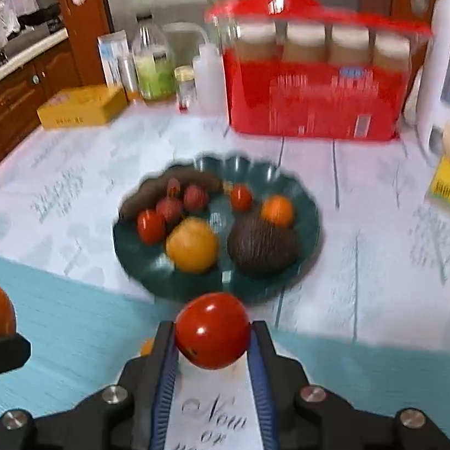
Is the dark green scalloped plate at pixel (298, 272) neither right of the centre nor in the exact middle of the photo? no
If a detector's box slid from the yellow-orange citrus fruit at pixel (192, 244) onto the avocado at pixel (263, 244) by mistake, did it slide left or right? right
To move the view from the avocado at pixel (263, 244) over to the yellow-orange citrus fruit at pixel (192, 244), should the frame pan left or right? left
In which direction, left or right, would the dark green scalloped plate at pixel (298, 272) travel across the frame if it were brought toward the middle? left
Should a claim that the yellow-orange citrus fruit at pixel (192, 244) takes up less space than the red tomato at pixel (212, 331) be corrected? yes
